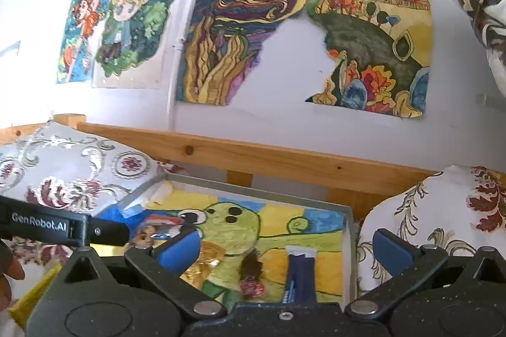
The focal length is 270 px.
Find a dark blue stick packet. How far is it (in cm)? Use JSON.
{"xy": [301, 274], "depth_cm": 28.9}
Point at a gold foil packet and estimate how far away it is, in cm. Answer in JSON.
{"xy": [207, 269], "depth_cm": 30.9}
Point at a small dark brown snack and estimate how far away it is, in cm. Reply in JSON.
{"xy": [251, 274], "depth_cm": 30.1}
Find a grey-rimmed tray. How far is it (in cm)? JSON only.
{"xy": [349, 224], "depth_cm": 39.8}
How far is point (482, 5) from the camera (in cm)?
24.7
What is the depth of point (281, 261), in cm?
33.9
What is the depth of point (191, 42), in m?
0.521
